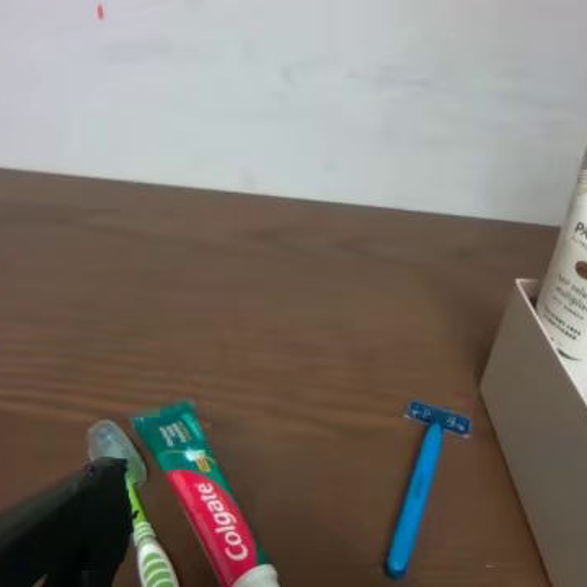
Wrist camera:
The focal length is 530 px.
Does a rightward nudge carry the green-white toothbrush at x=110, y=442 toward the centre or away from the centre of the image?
Toward the centre

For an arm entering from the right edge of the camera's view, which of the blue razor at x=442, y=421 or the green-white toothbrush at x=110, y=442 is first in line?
The blue razor

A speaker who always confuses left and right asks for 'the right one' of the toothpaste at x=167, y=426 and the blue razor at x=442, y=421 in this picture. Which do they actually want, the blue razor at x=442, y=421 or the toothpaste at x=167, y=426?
The toothpaste

